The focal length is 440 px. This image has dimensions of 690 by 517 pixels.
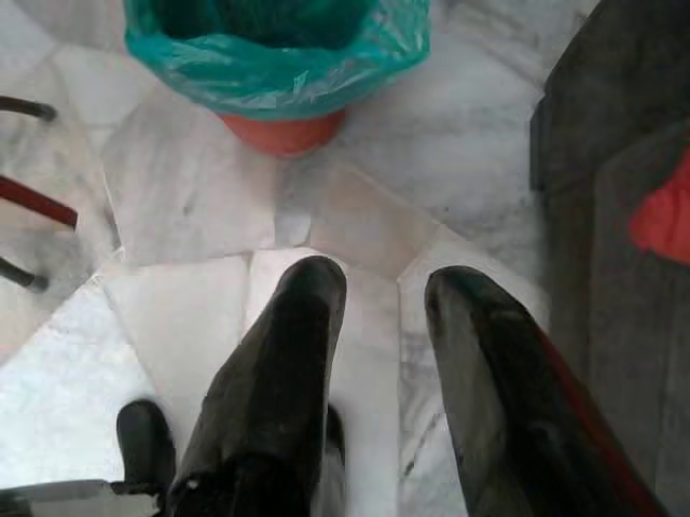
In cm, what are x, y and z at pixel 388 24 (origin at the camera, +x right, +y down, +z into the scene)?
(4.3, -22.8, 42.5)

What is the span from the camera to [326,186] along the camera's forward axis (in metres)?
0.692

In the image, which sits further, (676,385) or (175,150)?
(175,150)

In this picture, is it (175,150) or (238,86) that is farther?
(175,150)

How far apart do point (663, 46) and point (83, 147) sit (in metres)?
0.768

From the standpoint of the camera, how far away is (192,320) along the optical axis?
65.9 centimetres

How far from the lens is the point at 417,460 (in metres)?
0.651

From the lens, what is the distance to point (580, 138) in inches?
20.70

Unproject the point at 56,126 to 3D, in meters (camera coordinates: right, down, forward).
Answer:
(-0.463, -0.207, 0.692)

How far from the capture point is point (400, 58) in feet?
1.387

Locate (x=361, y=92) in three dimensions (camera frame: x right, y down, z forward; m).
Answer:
(0.017, -0.169, 0.448)

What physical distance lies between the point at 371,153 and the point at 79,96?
482mm

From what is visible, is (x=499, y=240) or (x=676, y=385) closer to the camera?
(x=676, y=385)

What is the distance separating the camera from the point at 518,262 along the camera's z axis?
691 mm

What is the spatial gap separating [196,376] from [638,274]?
575 mm

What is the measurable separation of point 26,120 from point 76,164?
0.113m

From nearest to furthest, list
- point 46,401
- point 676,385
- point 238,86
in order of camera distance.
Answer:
point 676,385
point 238,86
point 46,401

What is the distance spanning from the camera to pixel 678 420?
332mm

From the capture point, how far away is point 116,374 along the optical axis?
64.6 centimetres

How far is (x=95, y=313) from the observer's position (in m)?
0.657

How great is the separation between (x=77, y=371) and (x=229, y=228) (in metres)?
0.309

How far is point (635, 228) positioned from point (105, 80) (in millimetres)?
765

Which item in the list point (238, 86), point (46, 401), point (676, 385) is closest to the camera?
point (676, 385)
